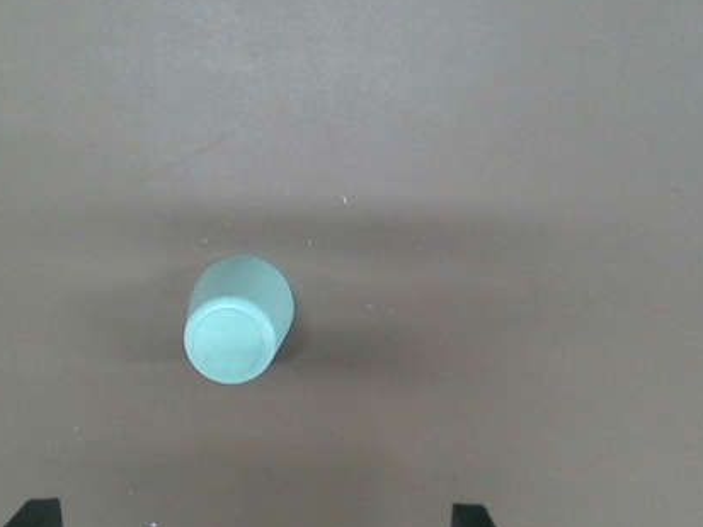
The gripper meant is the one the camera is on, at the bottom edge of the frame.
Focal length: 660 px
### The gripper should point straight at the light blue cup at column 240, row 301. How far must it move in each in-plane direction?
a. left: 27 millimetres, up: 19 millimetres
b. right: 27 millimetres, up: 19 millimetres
a. left: 27 millimetres, up: 19 millimetres

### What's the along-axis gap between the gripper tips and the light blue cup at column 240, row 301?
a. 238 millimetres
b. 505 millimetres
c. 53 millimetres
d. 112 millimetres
a. 238 millimetres

